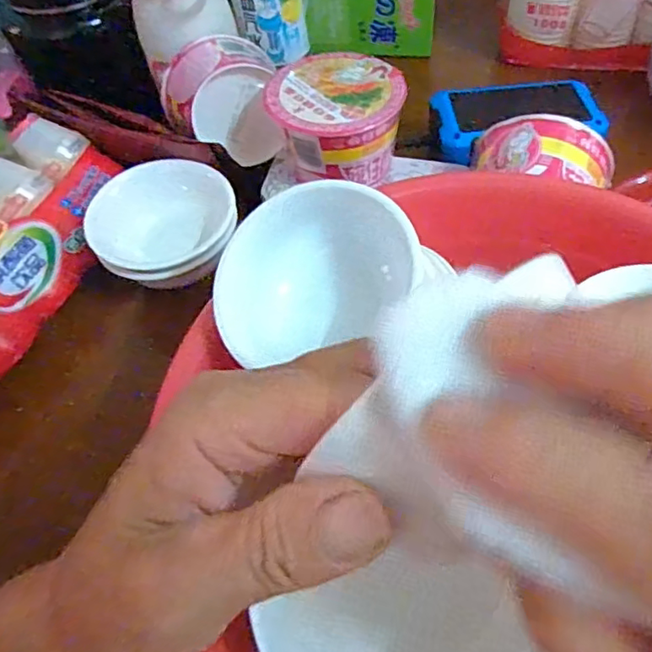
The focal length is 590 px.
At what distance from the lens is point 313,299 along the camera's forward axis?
27.3 cm

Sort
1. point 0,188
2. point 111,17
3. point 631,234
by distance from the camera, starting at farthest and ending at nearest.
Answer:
point 111,17 → point 0,188 → point 631,234

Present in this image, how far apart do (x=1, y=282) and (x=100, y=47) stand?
25.1 centimetres

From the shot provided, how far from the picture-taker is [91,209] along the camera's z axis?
409 mm

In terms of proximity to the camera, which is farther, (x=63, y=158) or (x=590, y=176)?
(x=63, y=158)

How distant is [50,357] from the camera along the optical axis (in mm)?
416

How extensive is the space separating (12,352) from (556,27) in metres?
0.533

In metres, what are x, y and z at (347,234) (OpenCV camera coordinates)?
(0.010, -0.043, 0.269)

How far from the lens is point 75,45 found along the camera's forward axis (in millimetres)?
501

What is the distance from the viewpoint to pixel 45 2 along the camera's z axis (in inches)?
18.44

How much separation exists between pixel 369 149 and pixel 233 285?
7.10 inches

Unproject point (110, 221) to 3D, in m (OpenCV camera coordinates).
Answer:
(-0.145, -0.073, 0.412)

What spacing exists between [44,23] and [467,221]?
399mm

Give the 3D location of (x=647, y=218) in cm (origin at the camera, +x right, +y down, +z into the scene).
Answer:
(17.6, -5.8, 30.0)

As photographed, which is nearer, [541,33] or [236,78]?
[236,78]

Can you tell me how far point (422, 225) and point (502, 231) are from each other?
0.048m

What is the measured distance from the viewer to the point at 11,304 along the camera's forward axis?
0.390 metres

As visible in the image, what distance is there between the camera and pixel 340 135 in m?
0.381

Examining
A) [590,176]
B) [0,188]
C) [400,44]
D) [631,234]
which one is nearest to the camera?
[631,234]

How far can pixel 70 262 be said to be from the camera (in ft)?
1.360

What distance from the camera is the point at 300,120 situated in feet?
1.268

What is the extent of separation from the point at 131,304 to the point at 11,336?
8.8 cm

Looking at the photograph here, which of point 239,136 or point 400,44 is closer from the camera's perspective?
point 239,136
